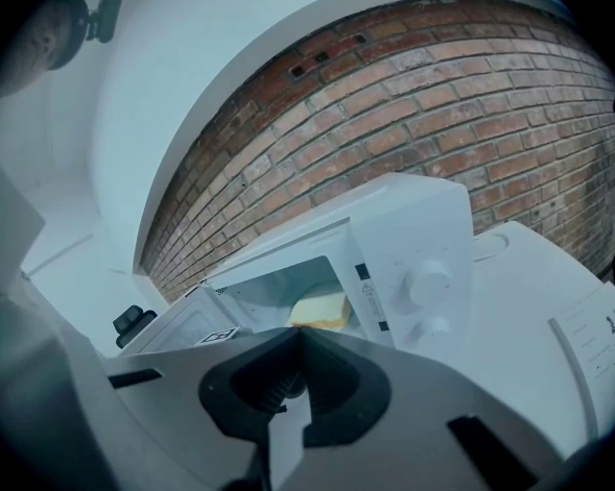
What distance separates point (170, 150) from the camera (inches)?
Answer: 15.4 in
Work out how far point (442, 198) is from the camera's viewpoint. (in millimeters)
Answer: 94 mm
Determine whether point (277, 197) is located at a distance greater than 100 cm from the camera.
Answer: no
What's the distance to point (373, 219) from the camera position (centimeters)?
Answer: 11.8 cm
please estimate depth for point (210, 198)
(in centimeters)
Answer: 57.9 cm
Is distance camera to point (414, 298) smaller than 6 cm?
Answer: no
